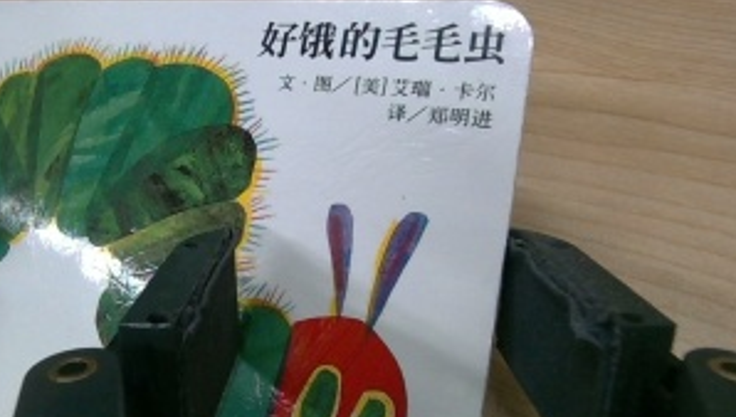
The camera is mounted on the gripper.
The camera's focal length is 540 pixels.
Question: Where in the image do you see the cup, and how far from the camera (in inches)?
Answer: no cup in this image

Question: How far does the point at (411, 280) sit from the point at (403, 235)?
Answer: 0.3 inches

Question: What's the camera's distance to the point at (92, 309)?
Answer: 3.8 inches

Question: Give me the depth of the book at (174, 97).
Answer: 4.0 inches

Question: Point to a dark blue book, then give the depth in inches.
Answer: dark blue book not visible

